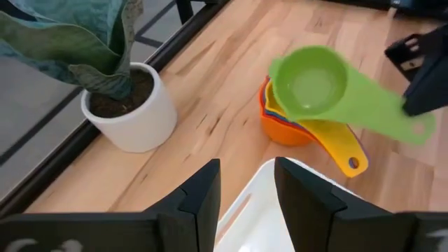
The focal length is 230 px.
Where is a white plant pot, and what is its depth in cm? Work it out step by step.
Location: (137, 130)
Opposite edges: (100, 130), (167, 91)
Size in pixels = sqrt((167 - 100)^2 + (130 - 91)^2) = 78 px
Physical size: about 9.2 cm
Depth = focal length * physical size / size in pixels = 230 * 9.2 / 78 = 27.1 cm
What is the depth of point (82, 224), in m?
0.036
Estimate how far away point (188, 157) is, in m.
0.297
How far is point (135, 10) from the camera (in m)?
0.207
